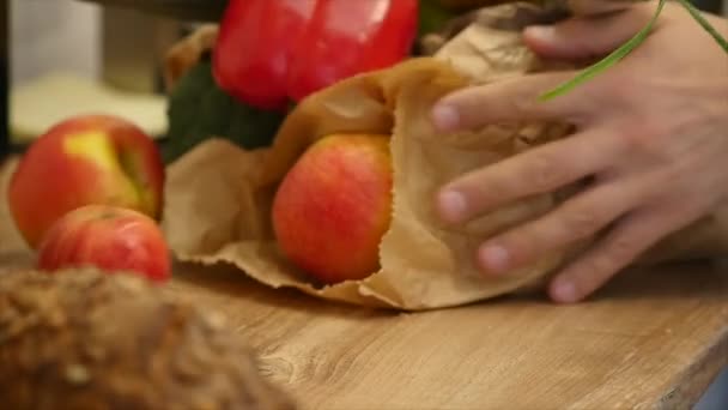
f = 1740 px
How far away does the red apple at pixel (85, 173) sit from the point where this was shot?
a: 83.7 centimeters
b: 150.7 centimeters
c: 271.3 centimeters
Answer: a
How far away does point (189, 237) sit from the point where this was shot?
a: 211.3 centimeters
b: 86.1 centimeters
c: 134.9 centimeters
Answer: b
How far away does point (493, 350) sit from the point where this was shot?
a: 74.3 centimeters
b: 131.2 centimeters
Answer: a
How far away does point (595, 230) sit from the point where this was shot?
a: 18.4 centimeters
b: 8.7 centimeters
c: 38.7 centimeters
d: 81.6 centimeters
Answer: d
How far away does point (132, 259) sit from the point where this was shot?
a: 155.4 centimeters
b: 16.6 centimeters
c: 73.7 centimeters
d: 35.0 centimeters
Answer: c
Let me check the distance from point (132, 259) to the red apple at pixel (85, 173).
a: 20.0 centimeters
b: 11.3 centimeters
Answer: b
Please give distance of point (595, 230) from point (493, 350).
a: 10.3 centimeters
b: 1.6 centimeters
c: 3.0 centimeters
d: 5.5 centimeters
Answer: a
